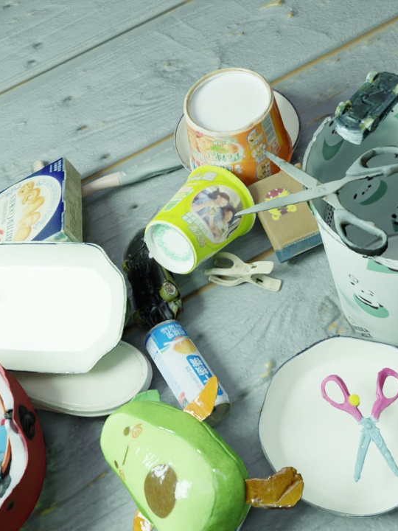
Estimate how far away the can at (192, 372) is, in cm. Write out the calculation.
Opposite edges: (155, 325), (218, 422)
True span ~ 14.1 cm
Span in pixels = sqrt((218 - 155)**2 + (422 - 325)**2) = 116 px
Focal length ~ 680 px
Depth = focal length * true span / span in pixels = 680 * 14.1 / 116 = 82.7 cm
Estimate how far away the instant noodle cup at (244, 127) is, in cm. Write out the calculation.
Opposite edges: (247, 69), (247, 185)
True span ~ 16.0 cm
Span in pixels = 185 - 69 = 116 px
Depth = focal length * true span / span in pixels = 680 * 16.0 / 116 = 93.8 cm
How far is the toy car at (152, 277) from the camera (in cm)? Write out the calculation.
Opposite edges: (138, 230), (165, 321)
True span ~ 12.7 cm
Span in pixels = sqrt((165 - 138)**2 + (321 - 230)**2) = 95 px
Depth = focal length * true span / span in pixels = 680 * 12.7 / 95 = 90.9 cm
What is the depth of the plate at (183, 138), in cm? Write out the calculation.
Opposite edges: (174, 143), (298, 115)
True span ~ 19.2 cm
Span in pixels = sqrt((298 - 174)**2 + (143 - 115)**2) = 127 px
Depth = focal length * true span / span in pixels = 680 * 19.2 / 127 = 102.8 cm
